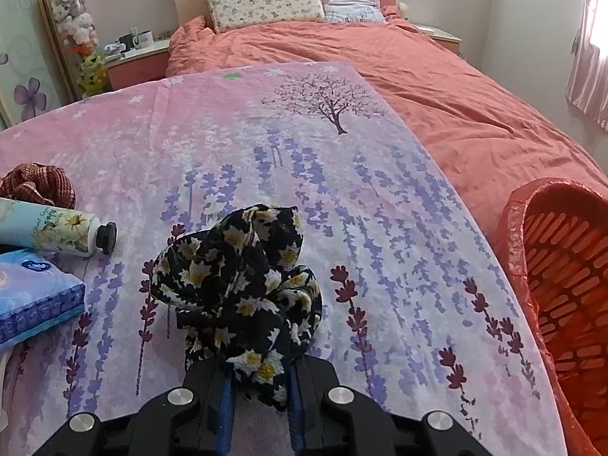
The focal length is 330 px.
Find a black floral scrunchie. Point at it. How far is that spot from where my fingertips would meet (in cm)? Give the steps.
Where the fingertips would meet: pixel (266, 344), depth ≈ 12.9 cm
Black floral scrunchie: pixel (248, 292), depth ≈ 9.8 cm
Ahead = object depth − fingertip depth = 9.8 − 12.9 = -3.1 cm
Right of the fingertips ≈ -0.6 cm
Down from the fingertips ≈ -2.5 cm
Total distance = √(ahead² + right² + down²) = √((-3.1)² + (-0.6)² + (-2.5)²) = 4.0 cm
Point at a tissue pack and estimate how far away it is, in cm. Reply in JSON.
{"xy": [7, 305], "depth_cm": 10.0}
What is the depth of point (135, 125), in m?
0.26
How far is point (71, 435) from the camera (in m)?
0.06
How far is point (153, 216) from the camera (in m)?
0.18
